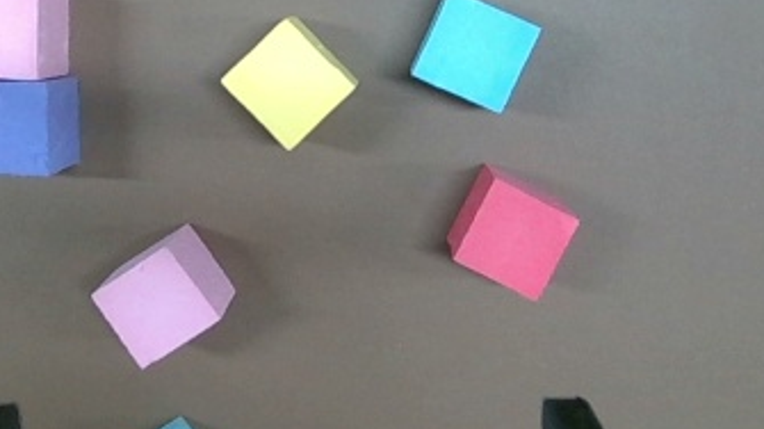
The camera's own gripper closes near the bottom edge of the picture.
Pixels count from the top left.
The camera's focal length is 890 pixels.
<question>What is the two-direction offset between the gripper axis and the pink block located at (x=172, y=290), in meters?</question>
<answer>0.094 to the left, then 0.114 down</answer>
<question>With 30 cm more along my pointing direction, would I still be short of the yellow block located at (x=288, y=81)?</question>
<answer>Yes</answer>
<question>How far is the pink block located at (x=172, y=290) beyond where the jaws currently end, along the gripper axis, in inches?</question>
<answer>15.3</answer>
